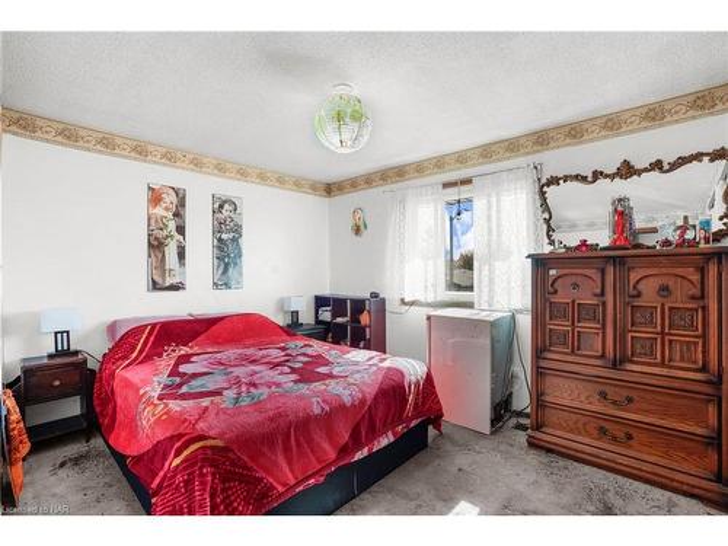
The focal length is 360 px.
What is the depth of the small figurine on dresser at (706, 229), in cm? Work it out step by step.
Opposite edges: (704, 217), (705, 245)
Real span ≈ 19.7 cm
Span in the image = √((705 − 704)² + (245 − 217)²) = 28 px
Depth = focal length × real span ÷ span in the image = 360 × 19.7 ÷ 28 = 253.3 cm
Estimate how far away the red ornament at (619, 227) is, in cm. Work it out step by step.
Opposite edges: (620, 207), (620, 246)
Real span ≈ 29.4 cm
Span in the image = 246 − 207 = 39 px
Depth = focal length × real span ÷ span in the image = 360 × 29.4 ÷ 39 = 271.4 cm
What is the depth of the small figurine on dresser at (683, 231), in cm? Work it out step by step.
Opposite edges: (685, 215), (685, 246)
Real span ≈ 22.9 cm
Span in the image = 246 − 215 = 31 px
Depth = focal length × real span ÷ span in the image = 360 × 22.9 ÷ 31 = 265.9 cm
